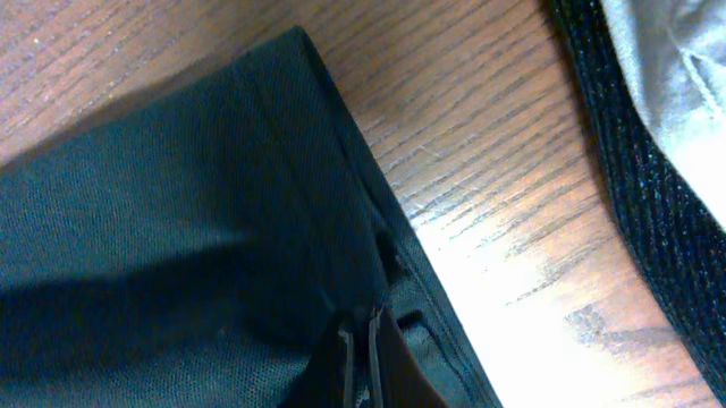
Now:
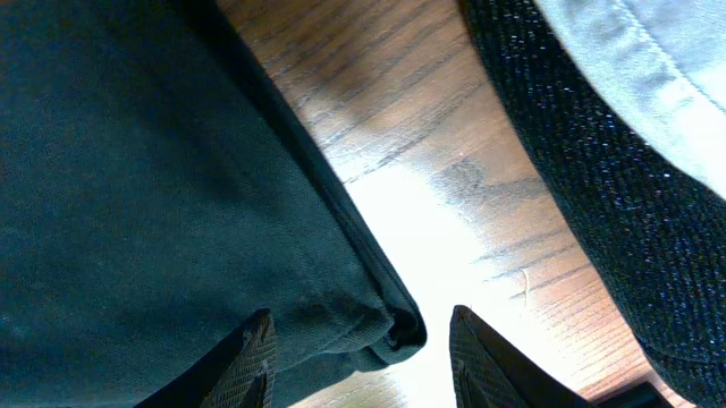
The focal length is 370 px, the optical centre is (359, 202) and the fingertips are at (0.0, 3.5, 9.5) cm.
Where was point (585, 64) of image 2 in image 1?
out of view
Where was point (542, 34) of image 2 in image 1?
[696, 215]
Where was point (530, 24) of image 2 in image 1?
[681, 204]
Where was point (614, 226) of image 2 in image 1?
out of view
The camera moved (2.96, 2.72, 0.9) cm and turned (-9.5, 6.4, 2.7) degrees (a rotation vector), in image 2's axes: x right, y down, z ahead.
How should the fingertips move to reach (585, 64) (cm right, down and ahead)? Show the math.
Same point in image 1: out of view, so can't triangulate
Depth by eye ≈ 8.8 cm
Right of the camera = (x − centre x) × depth / focal length = (585 − 359) × 8.8 / 370 = 5.4 cm
Down from the camera = (y − centre y) × depth / focal length = (64 − 202) × 8.8 / 370 = -3.3 cm
Offset = (right, down, depth) − fingertips = (5.4, -3.3, 8.8) − (0.0, 3.5, 9.5) = (5.4, -6.8, -0.7) cm
Between the fingers? no
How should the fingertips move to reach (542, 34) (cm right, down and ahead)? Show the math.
Same point in image 1: (696, 215)
Lens distortion: small
Corrected for the turn = (696, 215) rotated by (9.5, -6.4, -2.7) degrees = (629, 141)
Parallax in y = 141 − 34 = 107 px
Pixels from centre = 141 − 202 = -61 px
Depth = (focal length × move down − pixels from centre × move ahead) / parallax = (370 × 2.72 − (-61) × 0.9) / 107 = (1006.4 − (-54.9)) / 107 = 1061.3 / 107 = 9.9 cm
Right of the camera = (x − centre x) × depth / focal length = (542 − 359) × 9.9 / 370 = 4.9 cm
Down from the camera = (y − centre y) × depth / focal length = (34 − 202) × 9.9 / 370 = -4.5 cm
Offset = (right, down, depth) − fingertips = (4.9, -4.5, 9.9) − (0.0, 3.5, 9.5) = (4.9, -8.0, 0.4) cm
Between the fingers? no
